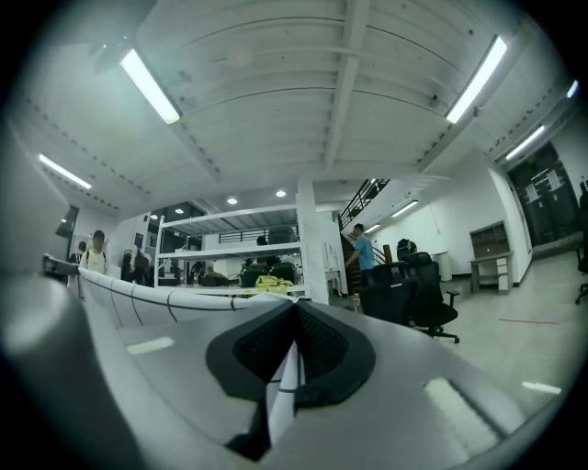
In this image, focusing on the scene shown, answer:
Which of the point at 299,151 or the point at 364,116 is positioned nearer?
the point at 364,116

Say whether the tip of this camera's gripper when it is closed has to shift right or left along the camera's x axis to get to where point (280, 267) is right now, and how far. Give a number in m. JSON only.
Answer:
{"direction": "left", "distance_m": 0.151}

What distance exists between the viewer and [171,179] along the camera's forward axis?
1945 millimetres

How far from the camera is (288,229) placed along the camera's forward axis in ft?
4.895

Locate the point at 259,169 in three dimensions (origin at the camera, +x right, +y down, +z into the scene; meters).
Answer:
(-0.606, -1.035, 2.170)

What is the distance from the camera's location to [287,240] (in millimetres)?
1456

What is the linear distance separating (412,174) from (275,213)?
8.595ft

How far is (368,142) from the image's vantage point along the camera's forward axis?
1707 millimetres

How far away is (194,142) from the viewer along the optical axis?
4.626 ft

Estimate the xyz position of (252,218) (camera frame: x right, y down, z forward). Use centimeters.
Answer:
(-52.1, -15.8, 161.3)

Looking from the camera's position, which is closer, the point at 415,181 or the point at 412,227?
the point at 415,181

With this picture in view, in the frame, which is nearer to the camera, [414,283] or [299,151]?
[414,283]

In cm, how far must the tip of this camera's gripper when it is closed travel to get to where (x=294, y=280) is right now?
135.9

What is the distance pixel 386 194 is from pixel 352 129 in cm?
260.9

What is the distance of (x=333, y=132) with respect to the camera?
139.2 cm

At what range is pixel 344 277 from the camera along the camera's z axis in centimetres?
354.8

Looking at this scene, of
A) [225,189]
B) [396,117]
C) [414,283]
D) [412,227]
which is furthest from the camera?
[412,227]

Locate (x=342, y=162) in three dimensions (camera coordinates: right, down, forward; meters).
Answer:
(0.770, -1.135, 2.109)

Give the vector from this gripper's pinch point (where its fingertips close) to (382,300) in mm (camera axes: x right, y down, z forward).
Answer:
(643, 457, 753)

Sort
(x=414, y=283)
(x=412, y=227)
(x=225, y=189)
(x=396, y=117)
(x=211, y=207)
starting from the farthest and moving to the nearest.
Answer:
(x=211, y=207) → (x=412, y=227) → (x=225, y=189) → (x=396, y=117) → (x=414, y=283)

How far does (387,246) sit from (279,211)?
11.844 ft

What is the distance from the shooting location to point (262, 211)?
1.467 meters

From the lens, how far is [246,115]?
49.05 inches

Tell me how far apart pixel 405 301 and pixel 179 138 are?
2729 mm

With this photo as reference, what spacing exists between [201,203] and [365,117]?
7365mm

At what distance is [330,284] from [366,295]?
3.448 meters

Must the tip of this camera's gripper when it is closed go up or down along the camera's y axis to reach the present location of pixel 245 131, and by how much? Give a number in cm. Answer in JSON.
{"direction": "up", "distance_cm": 129.6}
